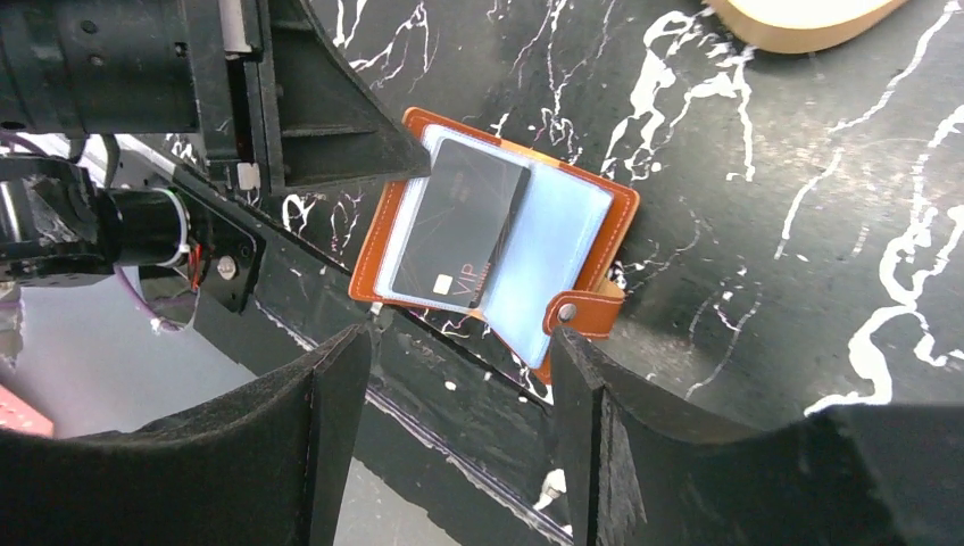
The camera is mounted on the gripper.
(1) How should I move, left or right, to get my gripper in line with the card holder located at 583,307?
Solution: Right
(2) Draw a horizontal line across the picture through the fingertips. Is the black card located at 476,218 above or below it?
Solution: Above
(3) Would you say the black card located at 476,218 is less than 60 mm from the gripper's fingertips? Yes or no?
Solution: No
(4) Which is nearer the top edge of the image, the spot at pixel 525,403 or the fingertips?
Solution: The fingertips
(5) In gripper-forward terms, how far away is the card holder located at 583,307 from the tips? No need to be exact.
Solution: 52 mm
